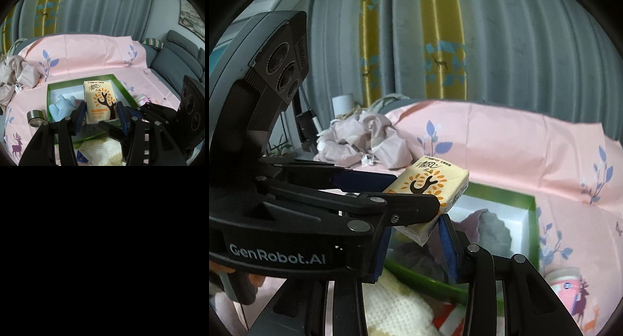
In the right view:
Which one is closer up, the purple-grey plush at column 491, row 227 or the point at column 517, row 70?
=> purple-grey plush at column 491, row 227
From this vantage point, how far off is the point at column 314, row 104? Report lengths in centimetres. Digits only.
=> 123.2
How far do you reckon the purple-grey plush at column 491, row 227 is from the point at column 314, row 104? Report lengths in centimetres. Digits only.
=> 169.9
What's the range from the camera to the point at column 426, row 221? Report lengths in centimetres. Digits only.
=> 10.2
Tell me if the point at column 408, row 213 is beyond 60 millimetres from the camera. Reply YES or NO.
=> YES
